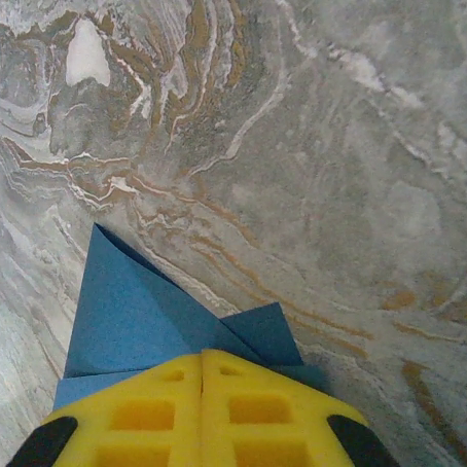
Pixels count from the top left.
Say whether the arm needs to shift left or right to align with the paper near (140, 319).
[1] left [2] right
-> [1] left
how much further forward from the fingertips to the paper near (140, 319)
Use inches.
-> 0.7 inches
